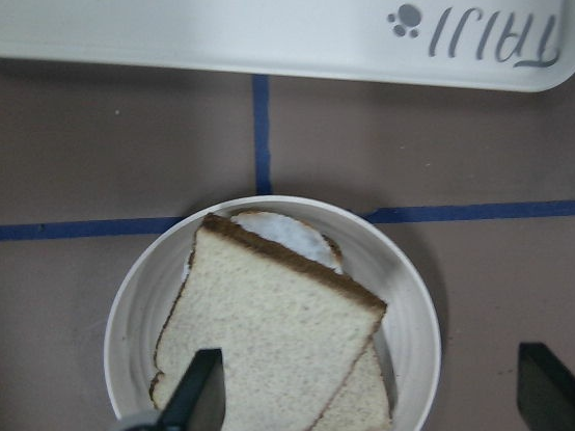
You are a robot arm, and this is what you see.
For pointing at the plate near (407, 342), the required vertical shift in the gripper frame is down.
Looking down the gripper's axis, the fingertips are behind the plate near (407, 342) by 139 millimetres.
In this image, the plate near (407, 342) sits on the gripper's right.
